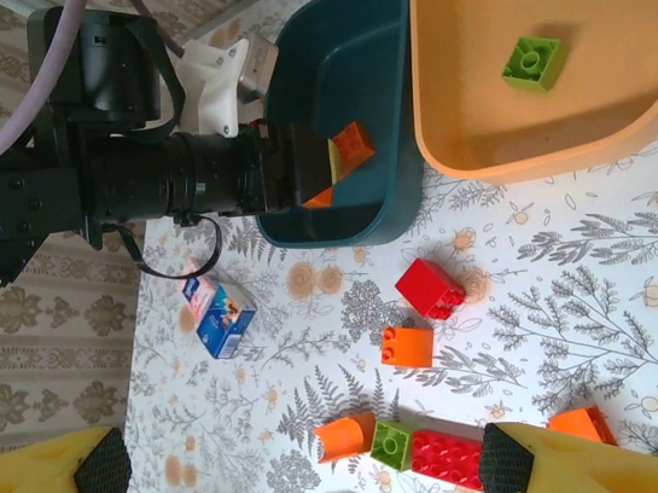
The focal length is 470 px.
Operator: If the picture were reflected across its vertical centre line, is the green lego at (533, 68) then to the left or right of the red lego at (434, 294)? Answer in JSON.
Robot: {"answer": "left"}
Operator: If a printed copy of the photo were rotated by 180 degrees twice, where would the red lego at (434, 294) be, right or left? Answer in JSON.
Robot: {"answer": "right"}
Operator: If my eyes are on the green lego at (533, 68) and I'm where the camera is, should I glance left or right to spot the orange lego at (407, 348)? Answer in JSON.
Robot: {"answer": "left"}
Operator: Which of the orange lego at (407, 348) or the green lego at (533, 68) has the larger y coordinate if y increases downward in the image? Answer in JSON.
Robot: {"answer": "the orange lego"}
